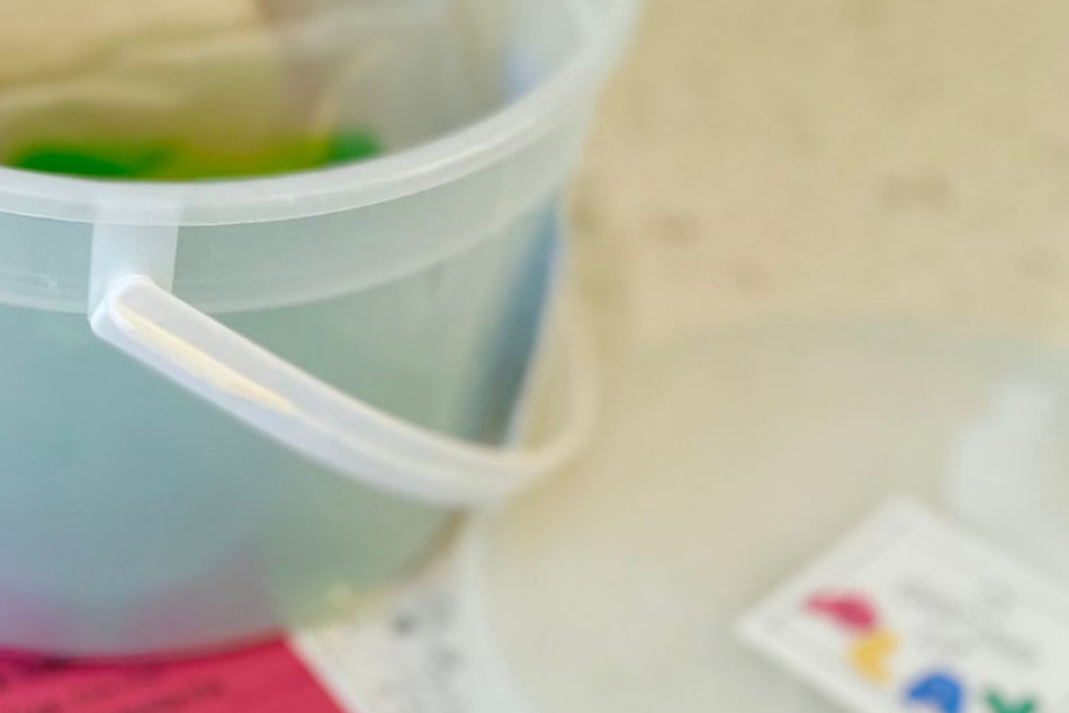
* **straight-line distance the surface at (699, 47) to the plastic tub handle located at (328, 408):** 27 cm
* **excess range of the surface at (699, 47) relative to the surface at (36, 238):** 25 cm
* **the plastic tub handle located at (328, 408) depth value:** 61 cm
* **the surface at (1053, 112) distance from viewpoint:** 81 cm
